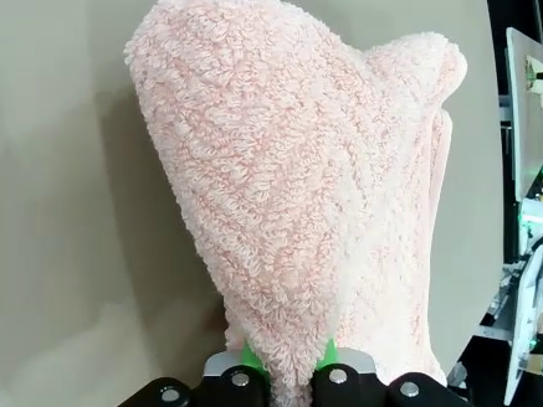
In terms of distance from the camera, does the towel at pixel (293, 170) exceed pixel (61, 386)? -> No.
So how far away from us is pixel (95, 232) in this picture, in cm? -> 15.5 cm.
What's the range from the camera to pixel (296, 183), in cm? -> 11.8 cm.
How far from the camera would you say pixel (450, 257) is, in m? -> 0.459 m.
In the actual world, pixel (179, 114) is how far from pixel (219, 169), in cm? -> 1.7 cm.
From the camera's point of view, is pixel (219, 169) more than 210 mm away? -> No.
